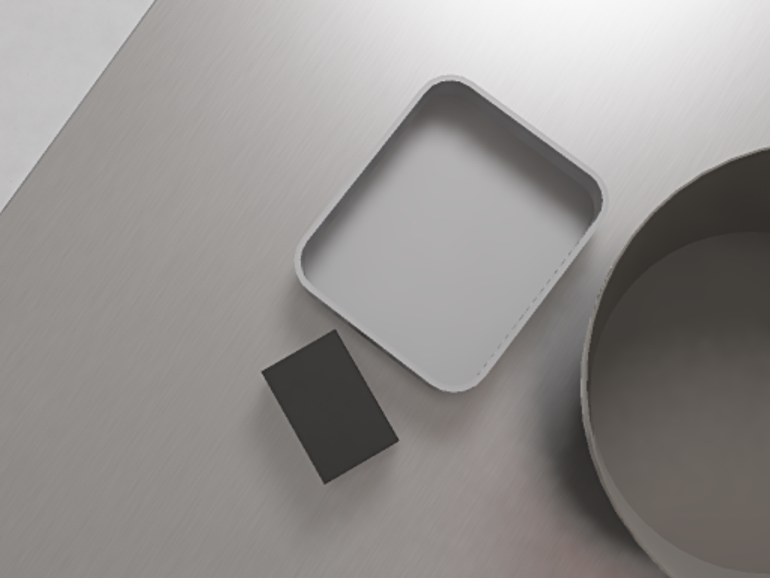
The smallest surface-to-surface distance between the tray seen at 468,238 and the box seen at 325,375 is 8 millimeters.
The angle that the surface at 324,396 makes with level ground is 0°.
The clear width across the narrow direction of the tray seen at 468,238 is 119 millimeters.
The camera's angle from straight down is 8°.
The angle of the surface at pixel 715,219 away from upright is 14°.
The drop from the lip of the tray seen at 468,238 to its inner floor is 24 millimeters.
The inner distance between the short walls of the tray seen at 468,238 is 143 millimeters.
